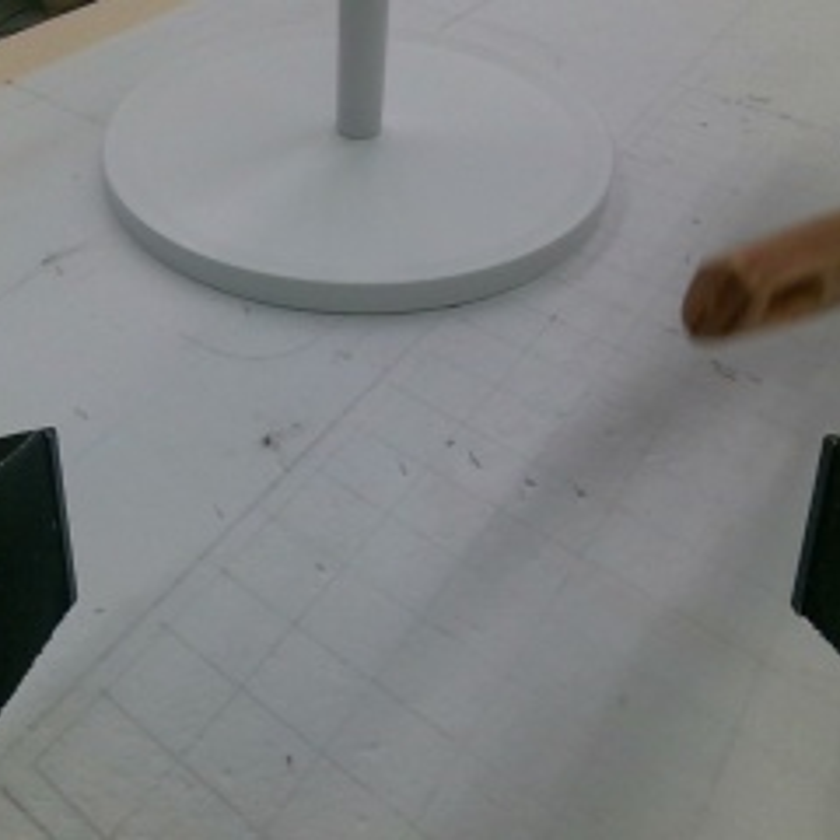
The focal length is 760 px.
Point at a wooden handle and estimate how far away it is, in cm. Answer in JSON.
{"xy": [824, 264], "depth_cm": 17.6}
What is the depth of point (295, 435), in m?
0.224
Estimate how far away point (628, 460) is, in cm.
22.0
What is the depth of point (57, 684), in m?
0.173
